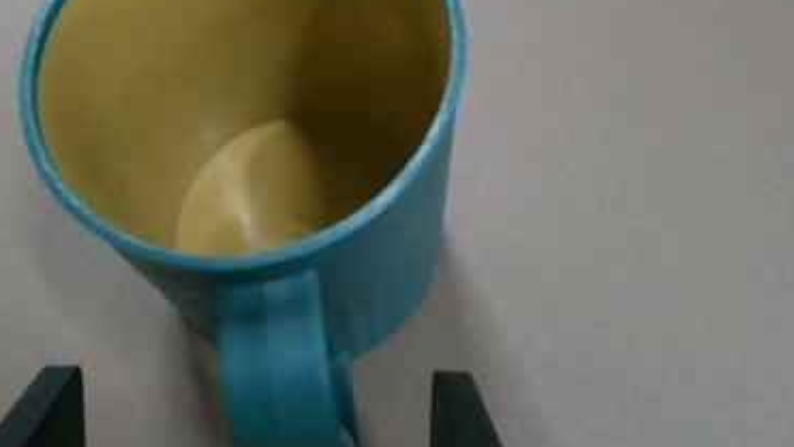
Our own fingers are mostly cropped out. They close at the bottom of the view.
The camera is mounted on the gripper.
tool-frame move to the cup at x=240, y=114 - 9 millimeters to the left / 57 millimeters up / 77 millimeters forward
